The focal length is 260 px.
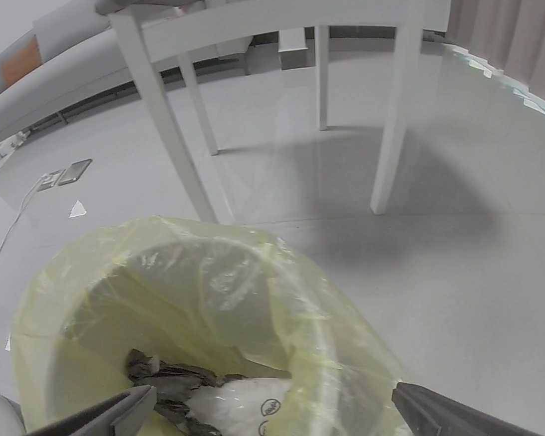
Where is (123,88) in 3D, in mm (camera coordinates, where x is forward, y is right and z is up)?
(1460, -937, 855)

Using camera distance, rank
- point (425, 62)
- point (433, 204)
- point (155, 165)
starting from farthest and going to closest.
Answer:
point (425, 62) → point (155, 165) → point (433, 204)

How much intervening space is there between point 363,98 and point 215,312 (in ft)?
3.146

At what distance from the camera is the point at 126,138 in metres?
0.989

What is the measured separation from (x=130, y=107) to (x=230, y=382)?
147.9cm

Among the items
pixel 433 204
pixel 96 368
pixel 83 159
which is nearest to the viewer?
pixel 96 368

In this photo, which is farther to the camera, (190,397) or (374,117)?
(374,117)

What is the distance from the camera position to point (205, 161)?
2.446 ft

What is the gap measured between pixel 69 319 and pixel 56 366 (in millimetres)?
41

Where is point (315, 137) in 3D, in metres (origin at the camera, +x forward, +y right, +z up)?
(0.751, 0.123, 0.237)

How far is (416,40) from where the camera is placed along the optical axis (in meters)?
0.288

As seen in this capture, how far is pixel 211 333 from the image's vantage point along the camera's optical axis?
0.774ft

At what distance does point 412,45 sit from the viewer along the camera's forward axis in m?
0.294

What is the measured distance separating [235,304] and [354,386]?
111 millimetres

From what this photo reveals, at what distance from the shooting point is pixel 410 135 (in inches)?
28.28

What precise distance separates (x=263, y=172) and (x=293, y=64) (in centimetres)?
86.1

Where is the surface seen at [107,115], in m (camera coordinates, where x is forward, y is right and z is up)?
(1.291, -0.917, 0.607)

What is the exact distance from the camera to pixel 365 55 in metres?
1.347

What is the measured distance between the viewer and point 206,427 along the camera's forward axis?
0.213 metres

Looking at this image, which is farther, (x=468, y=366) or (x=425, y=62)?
(x=425, y=62)

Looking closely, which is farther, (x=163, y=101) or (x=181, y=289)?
(x=163, y=101)

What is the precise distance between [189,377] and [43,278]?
0.601 ft

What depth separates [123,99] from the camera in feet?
4.726
